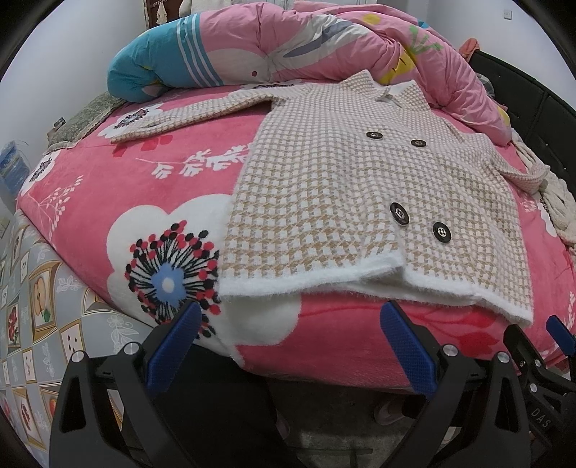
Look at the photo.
dist the pink floral bed located at column 144, row 187 to the houndstooth coat located at column 360, row 201 in centimetres?
Answer: 30.1
What depth does the camera see the pink floral bed located at column 144, row 187 at in centimetres?
Answer: 27.5
Out of pixel column 234, row 168 and pixel column 199, row 261, which one is the farther away?
Answer: pixel column 234, row 168
Which is nearest the camera out of pixel column 260, row 280 and the houndstooth coat located at column 360, row 201?
Answer: pixel column 260, row 280
Pixel column 417, row 165 from pixel column 437, row 373, distance in centimetres?
Answer: 28.1
Quick one: pixel column 390, row 292 nearer the lens than pixel column 417, row 165? Answer yes or no.
Answer: Yes
Tell me the distance between pixel column 390, row 292 and pixel column 199, row 261. (Unit: centimetres)
Answer: 18.7
